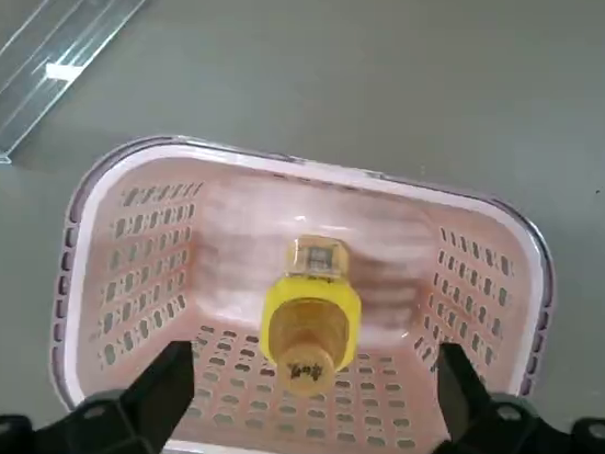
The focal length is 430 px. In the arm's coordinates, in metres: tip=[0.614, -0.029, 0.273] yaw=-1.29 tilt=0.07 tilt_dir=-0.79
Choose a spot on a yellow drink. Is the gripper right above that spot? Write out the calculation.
Yellow drink: at (311, 320)
Going straight down, the gripper lands at: (318, 269)
Offset right in the image ≈ -0.004 m
Offset up in the image ≈ -0.018 m
Image right, in the arm's axes = (cos(yaw), sin(yaw)) = (cos(-1.29), sin(-1.29)) = (0.277, -0.961)
Image up, in the arm's axes = (-sin(yaw), cos(yaw)) = (0.961, 0.277)
Move = offset right × image right + offset up × image up = -0.004 × (0.277, -0.961) + (-0.018) × (0.961, 0.277) = (-0.018, -0.001) m
Target = tip + move = (0.614, -0.029) + (-0.018, -0.001) = (0.596, -0.030) m
Length of the move = √((-0.018)² + (-0.001)²) = 0.018 m
Lined up (within 0.02 m)? 0.018 < 0.02, so yes
